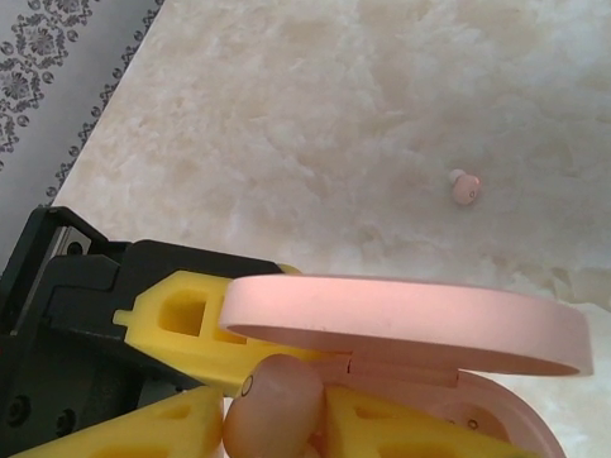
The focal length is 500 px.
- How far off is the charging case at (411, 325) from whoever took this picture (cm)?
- approx. 6.6 cm
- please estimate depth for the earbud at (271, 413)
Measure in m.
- approx. 0.083 m
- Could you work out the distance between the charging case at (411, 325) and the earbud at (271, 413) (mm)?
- approx. 32 mm
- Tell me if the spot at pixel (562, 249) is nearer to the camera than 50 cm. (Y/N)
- Y
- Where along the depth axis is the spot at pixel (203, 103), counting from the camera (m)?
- approx. 0.510 m
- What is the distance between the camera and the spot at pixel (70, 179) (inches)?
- approx. 21.8 in
